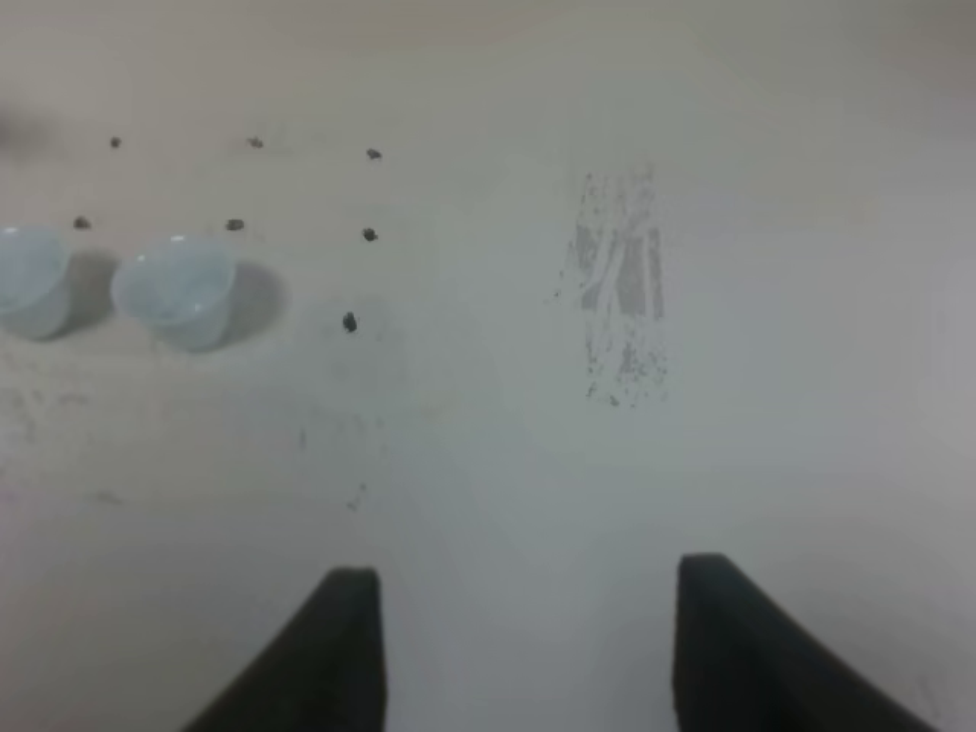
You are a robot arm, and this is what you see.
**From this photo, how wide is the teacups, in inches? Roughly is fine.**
~2 in

